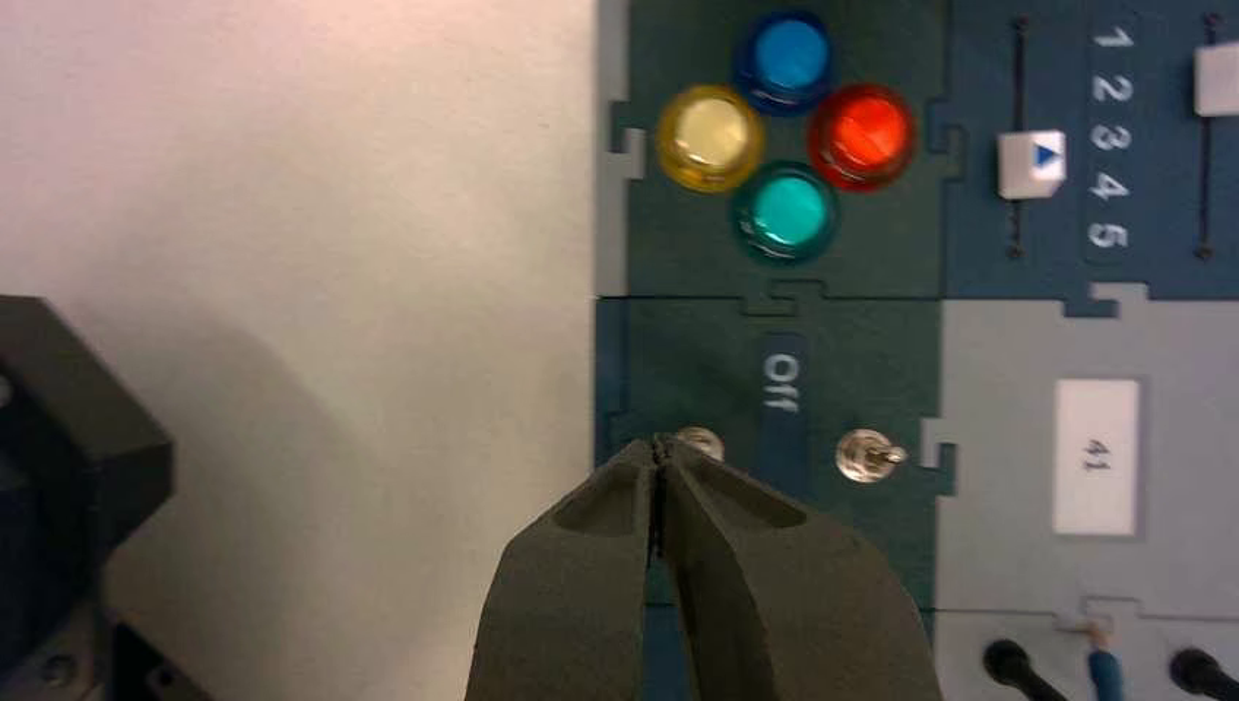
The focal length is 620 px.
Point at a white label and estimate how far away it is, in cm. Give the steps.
Location: (1095, 402)
Opposite edges: (1094, 535), (1098, 380)
Size in the image = sqrt((1098 - 1094)^2 + (535 - 380)^2) = 155 px
Real size ≈ 4.9 cm
Depth = focal length * real size / size in the image = 620 * 4.9 / 155 = 19.6 cm
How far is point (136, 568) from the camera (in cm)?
29.9
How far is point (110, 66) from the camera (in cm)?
29.6
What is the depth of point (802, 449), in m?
0.198
